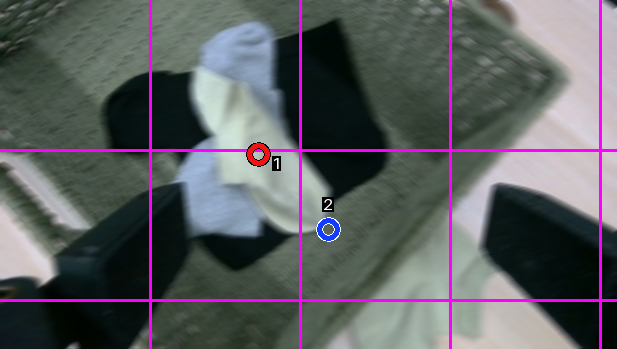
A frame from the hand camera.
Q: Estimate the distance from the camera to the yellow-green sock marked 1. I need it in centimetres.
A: 24.3 centimetres
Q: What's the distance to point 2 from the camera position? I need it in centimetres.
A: 27.4 centimetres
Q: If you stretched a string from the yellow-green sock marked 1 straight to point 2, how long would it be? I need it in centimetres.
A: 8.9 centimetres
